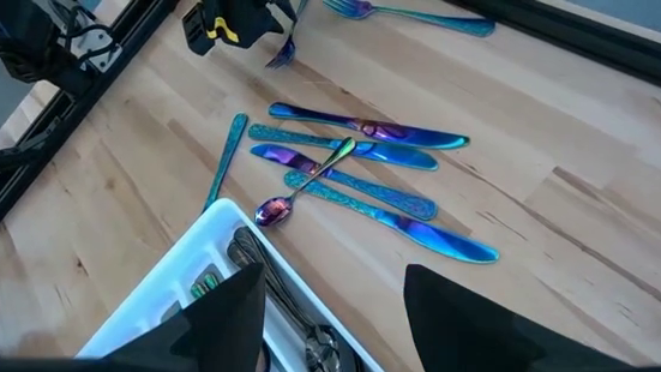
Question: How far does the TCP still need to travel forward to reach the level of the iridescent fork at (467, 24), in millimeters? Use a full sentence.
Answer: Looking down the gripper's axis, the fingertips are behind the iridescent fork at (467, 24) by 349 millimeters.

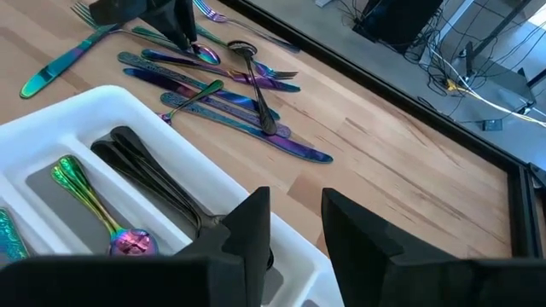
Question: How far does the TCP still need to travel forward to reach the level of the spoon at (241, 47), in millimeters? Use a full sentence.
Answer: Looking down the gripper's axis, the fingertips are behind the spoon at (241, 47) by 371 millimeters.

